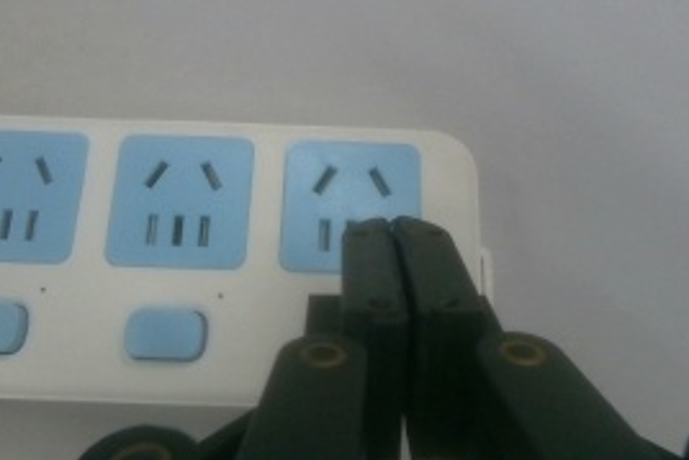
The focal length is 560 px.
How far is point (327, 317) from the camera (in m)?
0.085
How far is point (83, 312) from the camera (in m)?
0.131
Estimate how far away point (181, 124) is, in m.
0.145
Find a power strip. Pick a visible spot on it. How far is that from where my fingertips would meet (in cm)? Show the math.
Where the fingertips would meet: pixel (385, 258), depth: about 11.2 cm
Power strip: pixel (47, 258), depth: about 13.4 cm
Ahead = object depth - fingertip depth = 13.4 - 11.2 = 2.2 cm
Right of the fingertips: about -7.9 cm
Down from the fingertips: about 0.1 cm
Total distance = sqrt(ahead^2 + right^2 + down^2) = sqrt(2.2^2 + (-7.9)^2 + 0.1^2) = 8.2 cm
